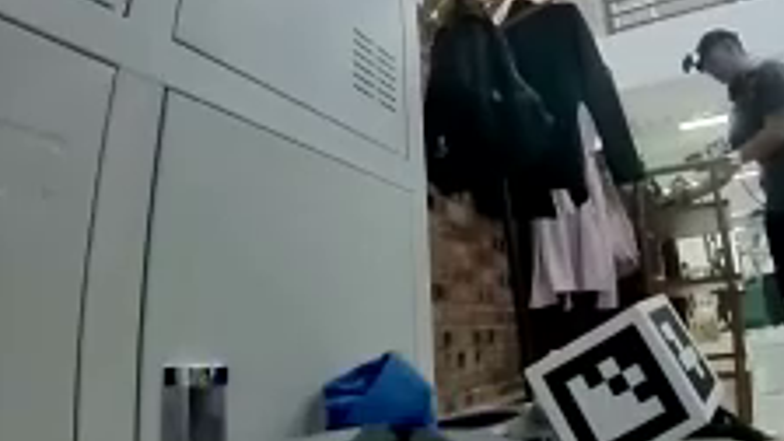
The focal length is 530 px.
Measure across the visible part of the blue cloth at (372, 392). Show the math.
Physical span: about 6.7 cm
Edge pixels: (323, 392), (432, 392)
Span in the image = 432 - 323 = 109 px
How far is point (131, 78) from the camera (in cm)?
25.8
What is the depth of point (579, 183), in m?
1.47
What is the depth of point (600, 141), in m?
1.59
